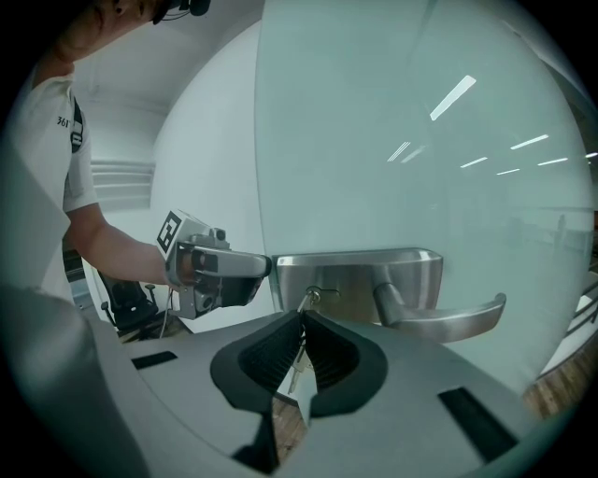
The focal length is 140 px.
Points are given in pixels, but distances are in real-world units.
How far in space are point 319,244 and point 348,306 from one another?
7.2 centimetres

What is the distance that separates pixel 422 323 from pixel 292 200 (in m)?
0.146

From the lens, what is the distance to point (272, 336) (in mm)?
72

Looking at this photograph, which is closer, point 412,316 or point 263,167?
point 412,316

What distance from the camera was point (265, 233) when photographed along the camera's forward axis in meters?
0.156

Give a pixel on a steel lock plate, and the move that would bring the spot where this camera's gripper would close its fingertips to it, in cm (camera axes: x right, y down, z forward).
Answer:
(355, 281), offset (5.6, -1.5, 1.5)

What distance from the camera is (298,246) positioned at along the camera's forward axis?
145 millimetres

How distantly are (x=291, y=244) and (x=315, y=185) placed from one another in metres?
0.065

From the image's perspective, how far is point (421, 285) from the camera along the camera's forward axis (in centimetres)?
10.0

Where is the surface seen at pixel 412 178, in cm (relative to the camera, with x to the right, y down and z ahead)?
(10.2, -5.6, 10.3)

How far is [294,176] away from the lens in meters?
0.138

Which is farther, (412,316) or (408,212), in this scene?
(408,212)

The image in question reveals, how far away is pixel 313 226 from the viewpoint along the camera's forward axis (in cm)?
13.9

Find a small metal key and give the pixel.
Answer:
(298, 366)

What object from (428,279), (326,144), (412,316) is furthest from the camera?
(326,144)

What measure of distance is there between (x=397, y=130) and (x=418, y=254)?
4.72 inches

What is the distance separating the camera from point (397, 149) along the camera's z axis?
0.340ft

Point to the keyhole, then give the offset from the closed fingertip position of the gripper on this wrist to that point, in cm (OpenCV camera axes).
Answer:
[314,298], offset (2.0, 0.7, 3.2)

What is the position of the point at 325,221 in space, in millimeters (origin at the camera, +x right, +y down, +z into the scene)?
(23, -18, 135)

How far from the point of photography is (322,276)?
0.434ft
